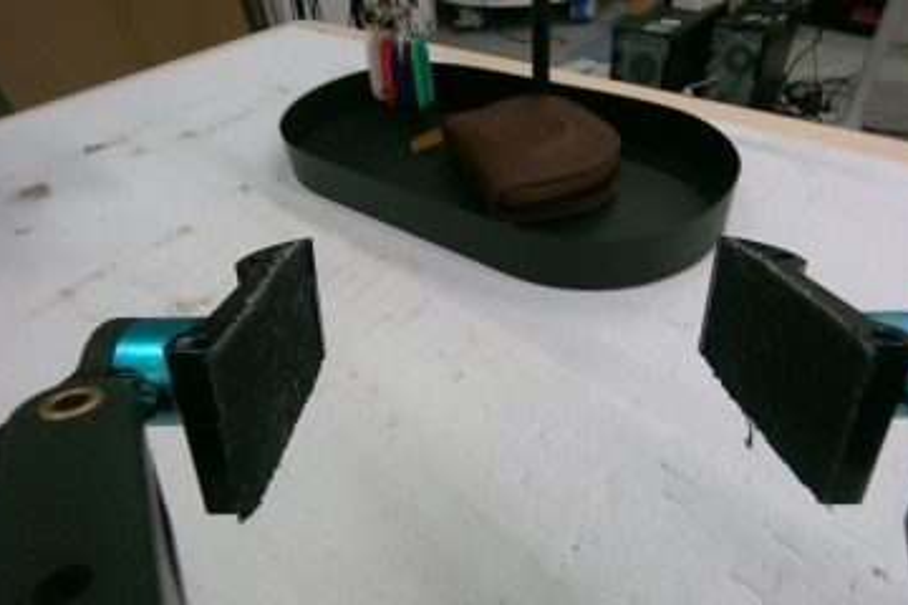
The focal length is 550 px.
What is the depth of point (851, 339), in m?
0.073
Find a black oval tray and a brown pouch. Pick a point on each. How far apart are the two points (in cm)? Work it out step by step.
Black oval tray: pixel (626, 245), depth ≈ 23.8 cm
Brown pouch: pixel (533, 147), depth ≈ 30.2 cm
Difference in the image plane ≈ 6.9 cm
Depth difference = 30.2 - 23.8 = 6.4 cm
Distance = √(difference in the image plane² + depth difference²) = √(6.9² + 6.4²) = 9.4 cm
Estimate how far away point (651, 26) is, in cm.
144.9
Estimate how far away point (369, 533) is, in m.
0.179
